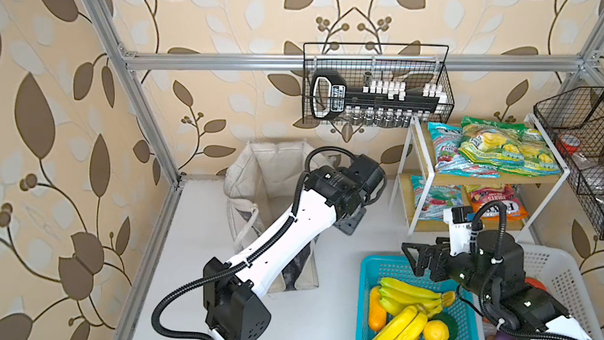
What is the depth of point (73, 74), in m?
0.79
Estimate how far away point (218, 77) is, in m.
0.99
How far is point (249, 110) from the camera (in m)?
1.07
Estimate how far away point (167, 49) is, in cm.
92.9
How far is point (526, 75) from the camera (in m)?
0.98
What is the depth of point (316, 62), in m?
0.92
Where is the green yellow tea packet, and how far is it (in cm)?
(485, 142), 75.6 cm
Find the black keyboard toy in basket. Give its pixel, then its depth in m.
(379, 100), 0.845 m
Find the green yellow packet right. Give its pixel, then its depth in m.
(539, 158), 0.762 m
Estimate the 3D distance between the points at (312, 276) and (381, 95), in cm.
49.9
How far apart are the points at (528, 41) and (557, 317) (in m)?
0.72
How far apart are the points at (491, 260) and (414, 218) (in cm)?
31.0
